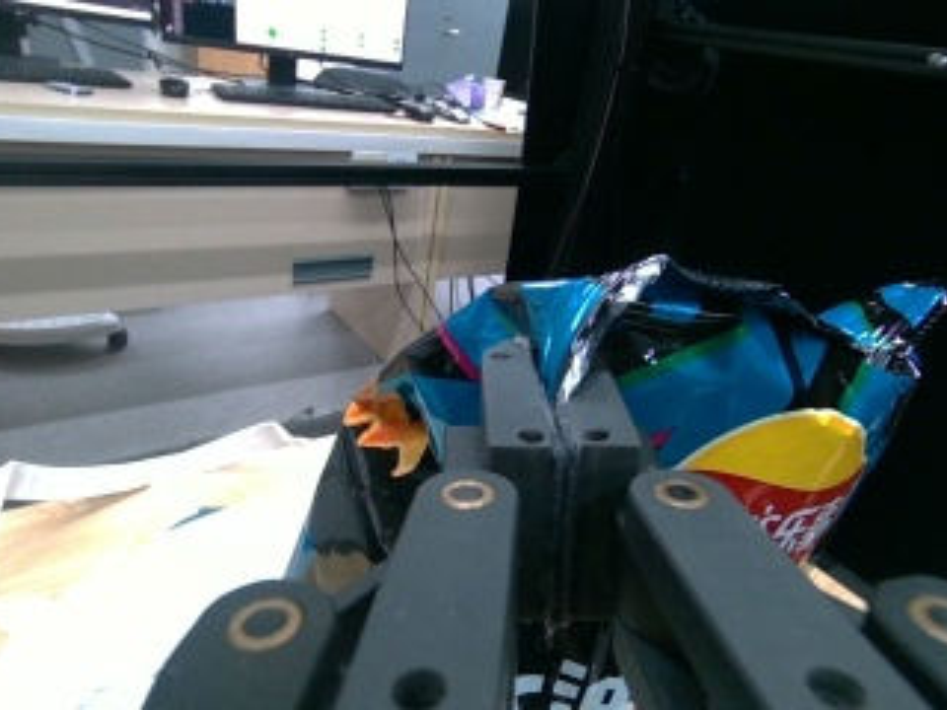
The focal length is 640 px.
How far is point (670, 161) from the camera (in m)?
1.39
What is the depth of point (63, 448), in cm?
140.4
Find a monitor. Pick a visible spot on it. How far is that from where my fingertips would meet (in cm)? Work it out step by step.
Where the fingertips would meet: pixel (526, 397), depth ≈ 11.4 cm
Monitor: pixel (329, 31), depth ≈ 162.7 cm
Forward = object depth − fingertip depth = 162.7 − 11.4 = 151.3 cm
Right of the fingertips ≈ -37.0 cm
Down from the fingertips ≈ -83.4 cm
Straight-line distance = √(forward² + right² + down²) = √(151.3² + (-37.0)² + (-83.4)²) = 176.7 cm
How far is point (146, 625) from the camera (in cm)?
34.7
